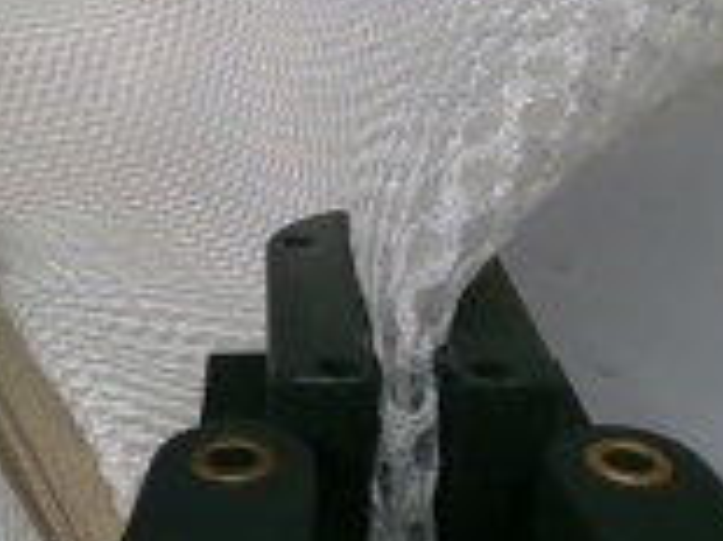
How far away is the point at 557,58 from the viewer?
102 mm

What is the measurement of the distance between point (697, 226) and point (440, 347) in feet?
0.346

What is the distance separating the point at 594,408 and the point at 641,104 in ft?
0.239

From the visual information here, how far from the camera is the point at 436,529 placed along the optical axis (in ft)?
0.275

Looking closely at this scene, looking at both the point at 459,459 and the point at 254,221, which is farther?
the point at 254,221

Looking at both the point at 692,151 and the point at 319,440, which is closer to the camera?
the point at 319,440

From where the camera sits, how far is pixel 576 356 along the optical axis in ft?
0.557

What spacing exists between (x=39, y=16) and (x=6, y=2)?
0.012 metres

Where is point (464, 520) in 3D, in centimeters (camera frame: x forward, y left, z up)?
(8.2, -0.8, -2.0)

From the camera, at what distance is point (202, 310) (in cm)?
17.1

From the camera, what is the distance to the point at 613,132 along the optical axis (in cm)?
10.3

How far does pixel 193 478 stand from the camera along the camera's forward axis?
0.234ft

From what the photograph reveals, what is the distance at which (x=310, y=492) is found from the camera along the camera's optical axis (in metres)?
0.071

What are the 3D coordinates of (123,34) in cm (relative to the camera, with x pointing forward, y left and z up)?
(21.4, 5.1, 5.1)

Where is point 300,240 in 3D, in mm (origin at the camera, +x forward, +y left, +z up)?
(113, 7, 3)

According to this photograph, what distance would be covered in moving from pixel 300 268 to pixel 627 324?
0.282ft

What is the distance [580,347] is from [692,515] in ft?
0.340

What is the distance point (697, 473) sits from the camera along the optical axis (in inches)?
2.86

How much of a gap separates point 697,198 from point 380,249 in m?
0.100

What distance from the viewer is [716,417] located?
0.530 ft

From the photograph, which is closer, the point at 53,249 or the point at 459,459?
the point at 459,459
